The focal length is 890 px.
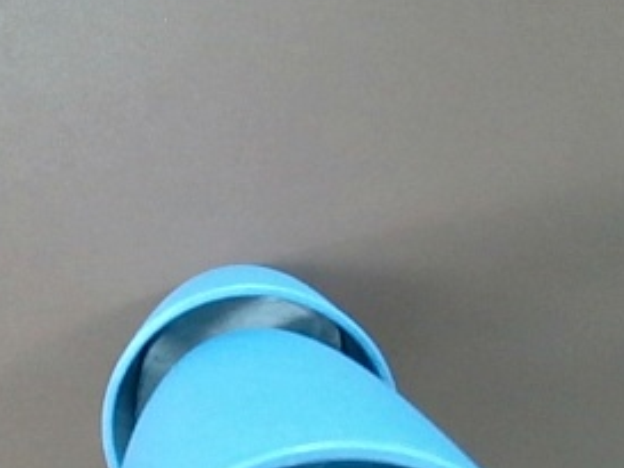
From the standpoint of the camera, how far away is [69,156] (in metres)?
0.324

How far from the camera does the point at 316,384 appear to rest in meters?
0.170

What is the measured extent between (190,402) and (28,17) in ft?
0.645

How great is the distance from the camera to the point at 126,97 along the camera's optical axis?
324 millimetres

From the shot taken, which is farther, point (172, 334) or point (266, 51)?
point (266, 51)

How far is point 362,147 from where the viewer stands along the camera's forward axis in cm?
33.5

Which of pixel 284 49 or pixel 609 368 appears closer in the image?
pixel 284 49

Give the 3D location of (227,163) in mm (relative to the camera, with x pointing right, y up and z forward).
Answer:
(-32, 26, 330)

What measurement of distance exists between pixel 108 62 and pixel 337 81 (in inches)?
3.29

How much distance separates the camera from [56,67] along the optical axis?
1.048ft

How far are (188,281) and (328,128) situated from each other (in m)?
0.076

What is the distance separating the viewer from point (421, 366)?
0.347 metres

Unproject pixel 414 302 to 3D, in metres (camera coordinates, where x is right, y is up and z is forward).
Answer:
(0.038, -0.026, 0.344)

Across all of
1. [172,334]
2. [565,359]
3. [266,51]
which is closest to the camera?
[172,334]

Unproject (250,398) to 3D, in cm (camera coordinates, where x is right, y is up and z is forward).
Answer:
(-1.2, -3.1, 16.4)

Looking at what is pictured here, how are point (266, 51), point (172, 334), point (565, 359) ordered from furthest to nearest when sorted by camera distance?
1. point (565, 359)
2. point (266, 51)
3. point (172, 334)

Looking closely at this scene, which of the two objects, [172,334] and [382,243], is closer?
[172,334]

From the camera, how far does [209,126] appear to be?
32.8cm

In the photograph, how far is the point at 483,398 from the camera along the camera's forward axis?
35.1 centimetres

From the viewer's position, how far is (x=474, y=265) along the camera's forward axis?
34.4cm

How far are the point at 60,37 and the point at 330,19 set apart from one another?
0.098m

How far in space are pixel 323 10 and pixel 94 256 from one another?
123 millimetres

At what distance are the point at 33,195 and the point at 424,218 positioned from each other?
0.146 metres
